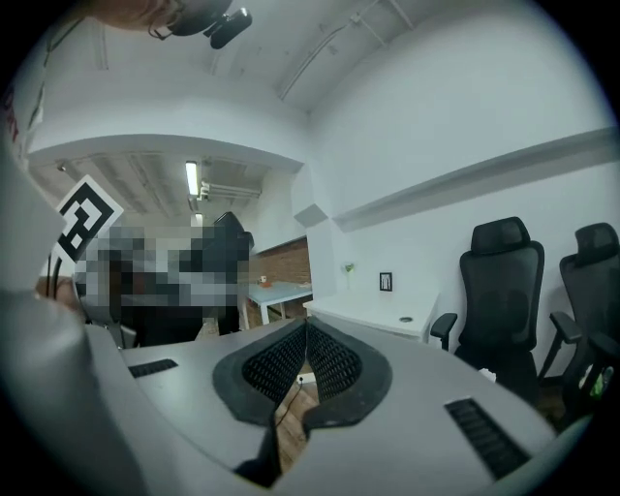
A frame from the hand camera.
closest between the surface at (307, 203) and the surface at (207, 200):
The surface at (307, 203)
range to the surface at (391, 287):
104.8 cm
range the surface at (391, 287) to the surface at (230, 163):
314.4 cm
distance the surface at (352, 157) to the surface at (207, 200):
357.6 cm
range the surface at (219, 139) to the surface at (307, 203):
98.3 cm
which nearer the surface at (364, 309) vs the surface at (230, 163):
The surface at (364, 309)
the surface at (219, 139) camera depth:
95.2 cm
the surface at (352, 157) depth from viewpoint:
114.4 cm
